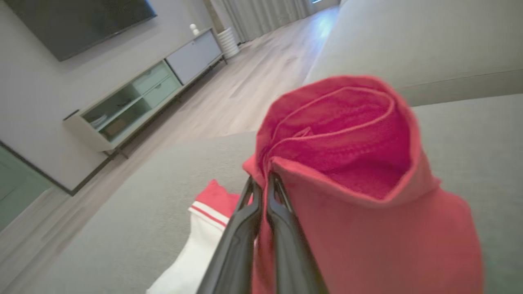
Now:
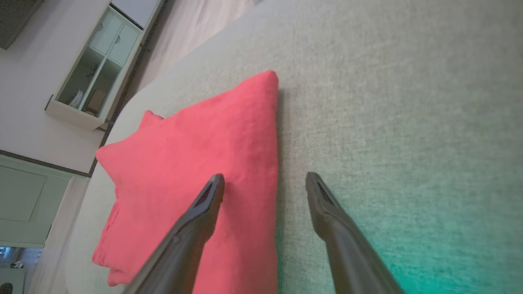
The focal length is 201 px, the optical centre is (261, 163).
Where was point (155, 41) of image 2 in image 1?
[188, 96]
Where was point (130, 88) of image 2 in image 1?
[151, 125]
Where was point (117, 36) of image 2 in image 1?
[159, 84]
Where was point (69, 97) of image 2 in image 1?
[92, 117]
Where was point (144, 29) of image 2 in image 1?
[183, 85]
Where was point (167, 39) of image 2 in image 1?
[200, 99]
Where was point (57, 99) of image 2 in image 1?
[82, 115]
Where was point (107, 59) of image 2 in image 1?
[141, 98]
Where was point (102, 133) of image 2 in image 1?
[105, 156]
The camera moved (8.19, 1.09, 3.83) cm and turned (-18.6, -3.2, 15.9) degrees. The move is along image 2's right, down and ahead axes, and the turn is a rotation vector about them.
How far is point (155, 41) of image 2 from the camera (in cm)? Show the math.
Match in image 1: (188, 96)
Lens distortion: small
Corrected for the turn = (188, 96) rotated by (18.6, 3.2, -15.9) degrees = (162, 42)
Shift in x = 162 - 155 = 7 px, too small to triangulate
Depth by eye ≈ 209.7 cm
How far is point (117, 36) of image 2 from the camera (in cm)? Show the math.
Match in image 1: (159, 84)
Lens distortion: small
Corrected for the turn = (159, 84) rotated by (18.6, 3.2, -15.9) degrees = (126, 37)
Shift in x = 126 - 117 = 9 px, too small to triangulate
Depth by eye ≈ 171.4 cm
